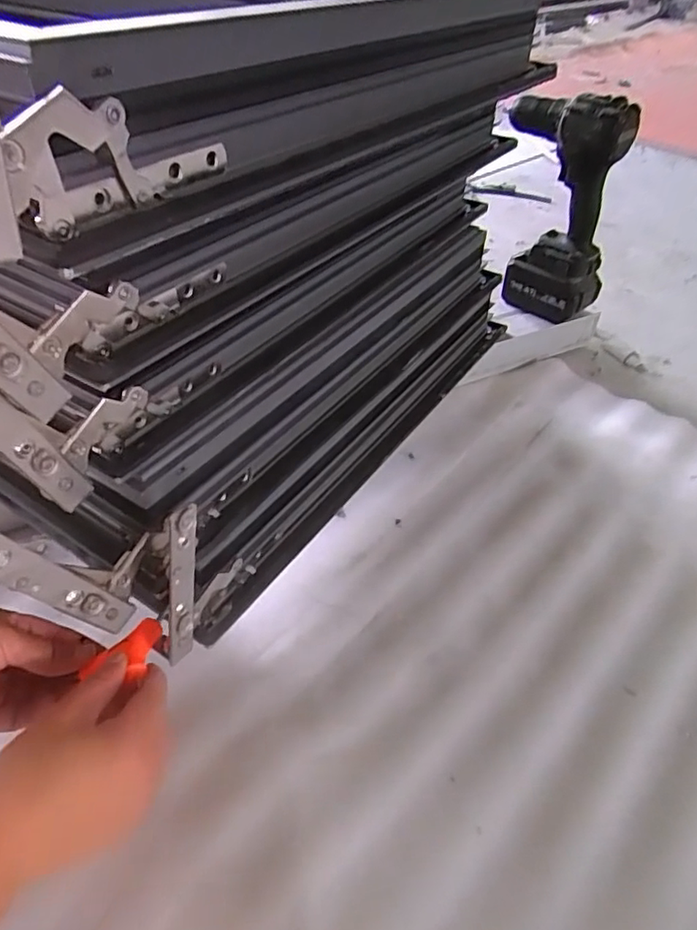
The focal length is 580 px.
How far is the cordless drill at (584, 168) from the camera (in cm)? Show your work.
Edge pixels: (577, 95), (568, 321)
Actual size ≈ 29.8 cm
Size in pixels = sqrt((577 - 568)^2 + (321 - 95)^2) = 226 px
Depth = focal length * actual size / size in pixels = 580 * 29.8 / 226 = 76.5 cm
